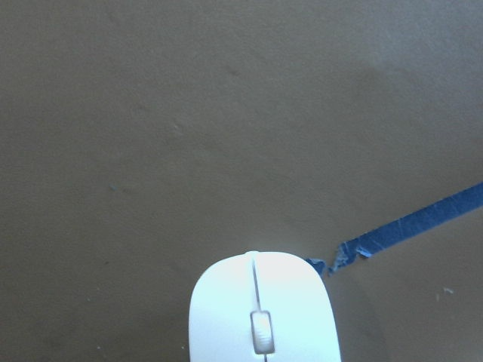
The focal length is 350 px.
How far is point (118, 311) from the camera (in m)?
0.151
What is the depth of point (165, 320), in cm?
15.2
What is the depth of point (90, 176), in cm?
14.9
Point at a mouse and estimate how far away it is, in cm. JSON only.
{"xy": [260, 307], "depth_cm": 13.3}
